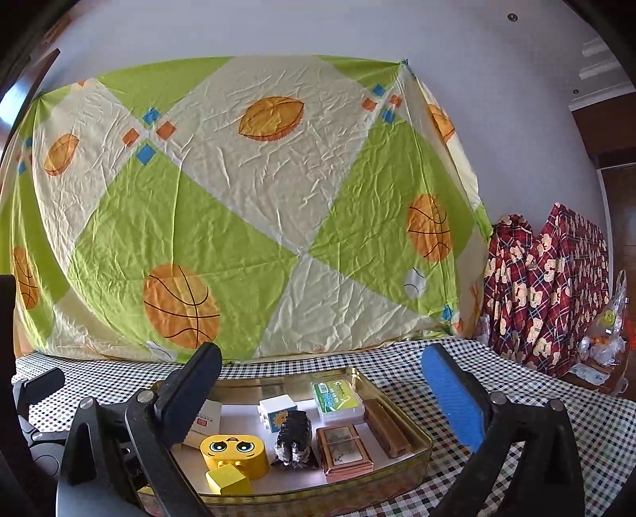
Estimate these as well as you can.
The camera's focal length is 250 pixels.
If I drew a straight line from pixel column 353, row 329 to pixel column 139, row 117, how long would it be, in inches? approx 26.2 inches
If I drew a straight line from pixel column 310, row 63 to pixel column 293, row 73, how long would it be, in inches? approx 2.6 inches
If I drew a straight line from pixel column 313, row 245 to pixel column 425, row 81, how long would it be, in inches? approx 25.6 inches
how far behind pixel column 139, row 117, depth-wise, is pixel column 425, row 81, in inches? Pixel column 425, row 81 is 7.6 inches farther back.
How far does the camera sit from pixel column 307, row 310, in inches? That's 18.0 inches.
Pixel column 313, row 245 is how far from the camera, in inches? Roughly 18.0 inches.
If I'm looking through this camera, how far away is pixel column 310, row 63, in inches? Its depth is about 17.8 inches.
